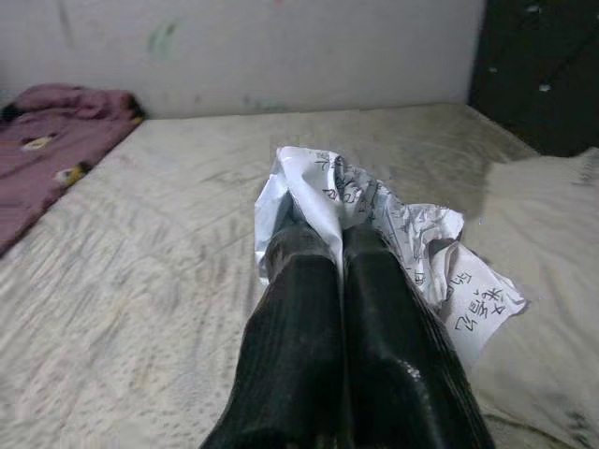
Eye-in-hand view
- Am I right that the point at <233, 156> is closer to the camera than the point at <573, 330>, or not? Return a boolean.
- False
- Am I right that the point at <415, 244> is closer to the camera than the point at <510, 157>, or not? Return a boolean.
- True
- Am I right that the point at <314, 183> is closer to the camera than the point at <138, 397>, or not? Return a boolean.
- True
- How far back from the lens is the point at <51, 318>? Tell me briefly.
- Roughly 60.7 cm from the viewpoint.
